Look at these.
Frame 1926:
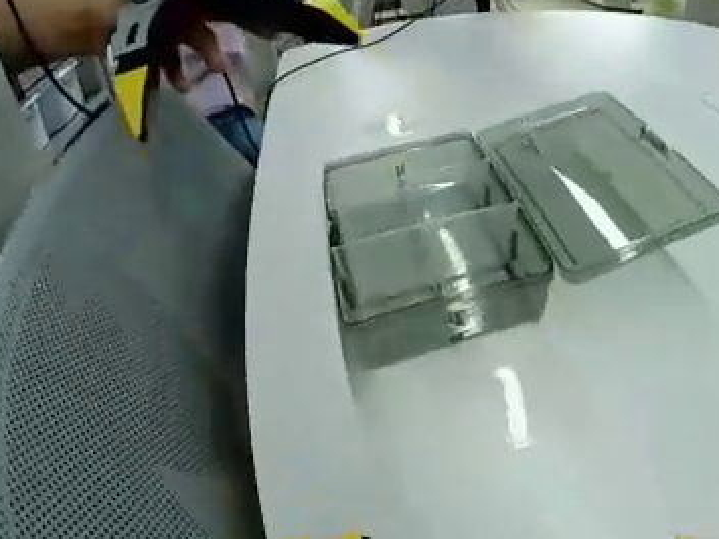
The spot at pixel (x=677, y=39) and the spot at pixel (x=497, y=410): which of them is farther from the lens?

The spot at pixel (x=677, y=39)

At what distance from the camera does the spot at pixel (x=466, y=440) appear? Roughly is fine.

Around 20 centimeters

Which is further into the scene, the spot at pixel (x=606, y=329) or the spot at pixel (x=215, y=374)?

The spot at pixel (x=215, y=374)

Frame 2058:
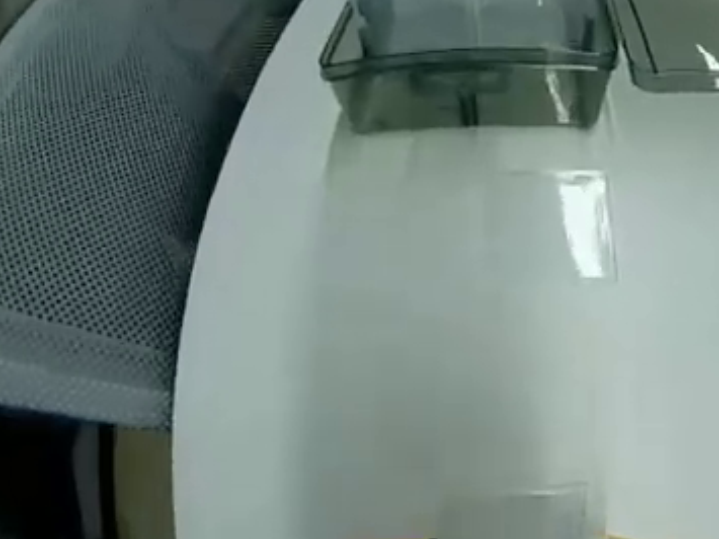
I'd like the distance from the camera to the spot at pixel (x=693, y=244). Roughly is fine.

Around 13 centimeters

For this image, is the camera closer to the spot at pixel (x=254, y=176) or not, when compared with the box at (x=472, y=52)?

No

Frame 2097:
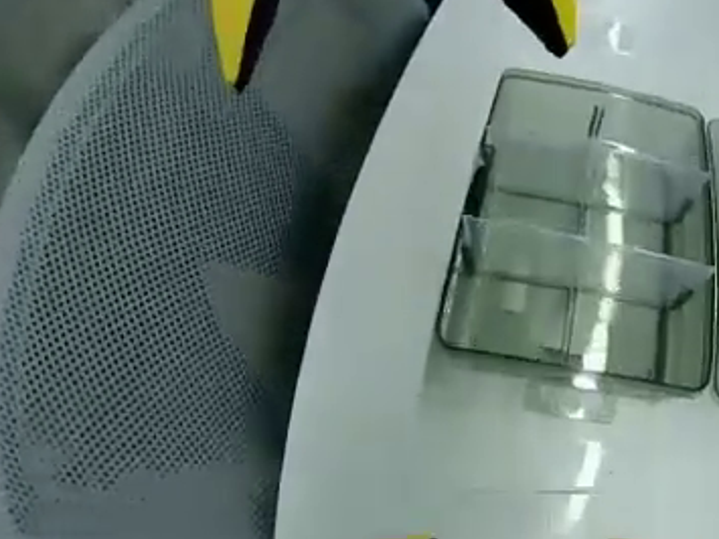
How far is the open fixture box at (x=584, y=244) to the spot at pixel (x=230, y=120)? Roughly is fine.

Around 21 centimeters

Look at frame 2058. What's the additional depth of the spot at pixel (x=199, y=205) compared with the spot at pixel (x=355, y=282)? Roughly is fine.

Around 7 centimeters

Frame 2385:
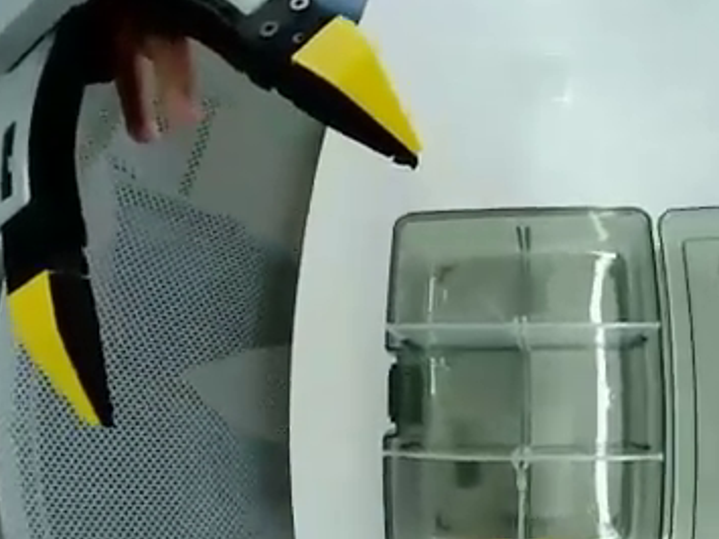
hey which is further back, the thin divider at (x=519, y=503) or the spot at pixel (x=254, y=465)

The spot at pixel (x=254, y=465)

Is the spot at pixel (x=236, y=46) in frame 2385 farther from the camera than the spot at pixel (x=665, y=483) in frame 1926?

No

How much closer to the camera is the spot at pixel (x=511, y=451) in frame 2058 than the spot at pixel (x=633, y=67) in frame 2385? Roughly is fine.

10 centimeters

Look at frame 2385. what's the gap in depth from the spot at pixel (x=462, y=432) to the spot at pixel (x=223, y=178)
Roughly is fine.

Around 7 centimeters

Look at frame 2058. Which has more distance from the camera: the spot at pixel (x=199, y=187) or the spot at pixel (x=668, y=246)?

The spot at pixel (x=199, y=187)

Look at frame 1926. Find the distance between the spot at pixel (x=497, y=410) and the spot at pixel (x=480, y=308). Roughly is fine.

Around 6 centimeters

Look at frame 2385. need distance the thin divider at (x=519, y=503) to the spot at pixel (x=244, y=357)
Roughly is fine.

Around 19 centimeters

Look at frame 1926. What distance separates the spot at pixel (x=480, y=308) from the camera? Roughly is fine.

Around 22 centimeters

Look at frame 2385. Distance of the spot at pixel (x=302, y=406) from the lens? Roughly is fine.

Around 24 centimeters

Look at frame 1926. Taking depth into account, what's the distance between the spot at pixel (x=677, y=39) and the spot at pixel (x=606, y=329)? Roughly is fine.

Around 85 centimeters

